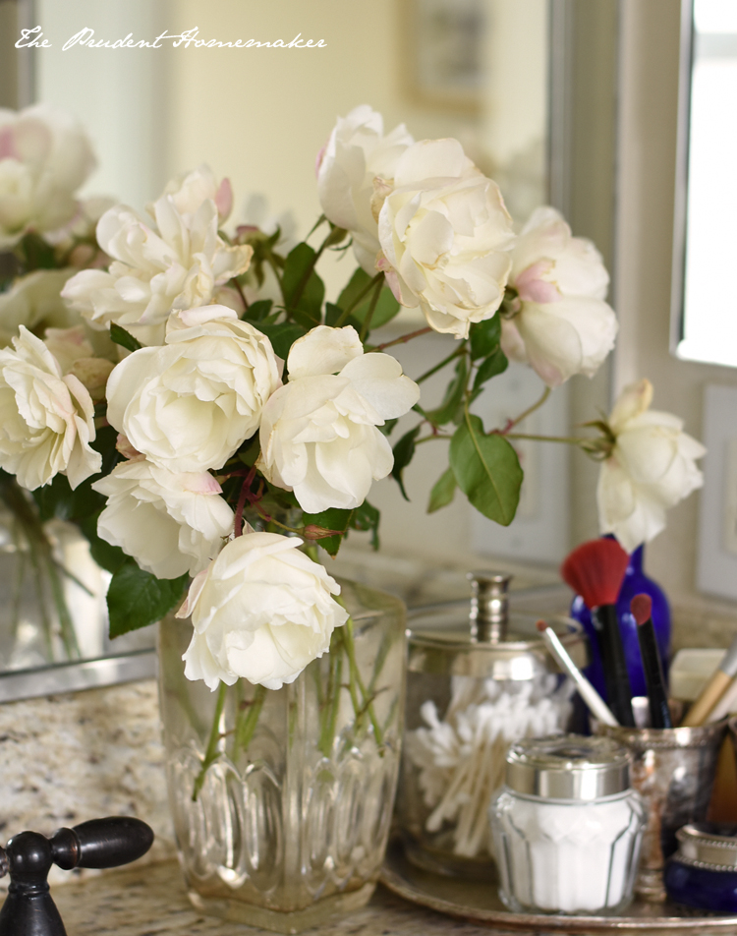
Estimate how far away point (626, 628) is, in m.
1.448
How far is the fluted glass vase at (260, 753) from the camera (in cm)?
132.3
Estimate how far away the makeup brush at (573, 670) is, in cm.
136.9
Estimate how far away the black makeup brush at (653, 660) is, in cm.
136.5
